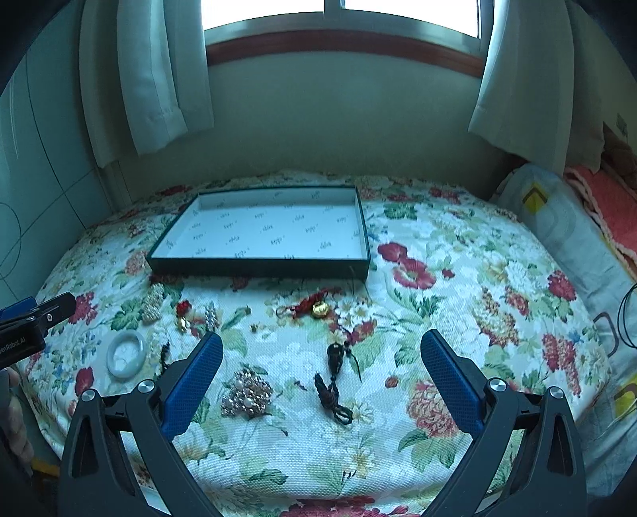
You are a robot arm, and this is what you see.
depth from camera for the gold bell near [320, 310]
27.3 cm.

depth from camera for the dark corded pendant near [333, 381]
21.3 cm.

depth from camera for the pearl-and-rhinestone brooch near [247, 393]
19.4 cm.

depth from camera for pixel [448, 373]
8.6 cm.

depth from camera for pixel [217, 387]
20.7 cm.

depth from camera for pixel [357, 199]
40.8 cm.

